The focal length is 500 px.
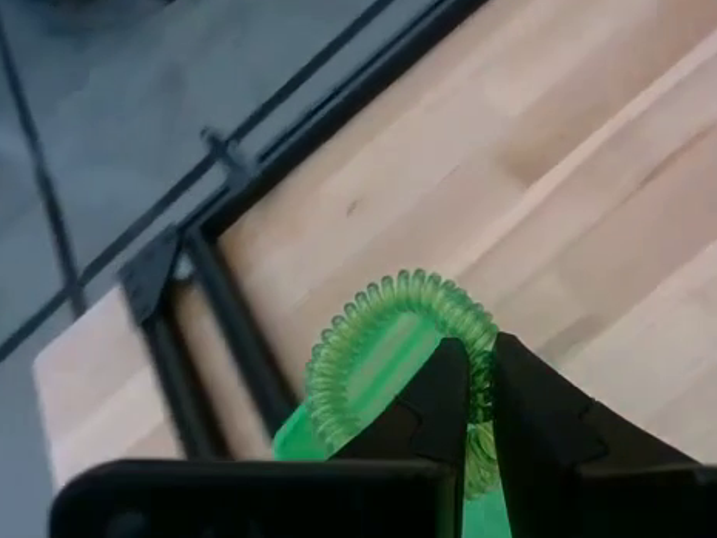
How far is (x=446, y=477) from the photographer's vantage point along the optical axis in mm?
34

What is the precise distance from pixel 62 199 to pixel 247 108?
902 mm

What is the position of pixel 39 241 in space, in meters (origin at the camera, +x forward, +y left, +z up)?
(2.097, 1.241, 0.108)

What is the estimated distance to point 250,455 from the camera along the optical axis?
1.032 ft

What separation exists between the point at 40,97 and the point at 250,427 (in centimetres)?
278.8

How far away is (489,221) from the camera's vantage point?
0.301 m

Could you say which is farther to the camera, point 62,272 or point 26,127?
point 26,127

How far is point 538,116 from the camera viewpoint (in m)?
0.313

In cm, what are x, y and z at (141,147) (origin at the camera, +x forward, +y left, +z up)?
(203.4, 83.2, 47.1)

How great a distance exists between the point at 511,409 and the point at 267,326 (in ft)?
0.954

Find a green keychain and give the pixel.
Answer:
(387, 336)

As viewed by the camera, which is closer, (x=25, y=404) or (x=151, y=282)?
(x=151, y=282)

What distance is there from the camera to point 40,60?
8.784ft

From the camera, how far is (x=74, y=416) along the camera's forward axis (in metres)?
0.400

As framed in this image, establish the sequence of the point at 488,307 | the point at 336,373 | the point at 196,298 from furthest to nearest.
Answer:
1. the point at 196,298
2. the point at 488,307
3. the point at 336,373

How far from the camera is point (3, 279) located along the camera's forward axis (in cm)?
210.0

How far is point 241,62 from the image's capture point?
77.12 inches

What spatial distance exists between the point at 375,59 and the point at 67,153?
2281 millimetres
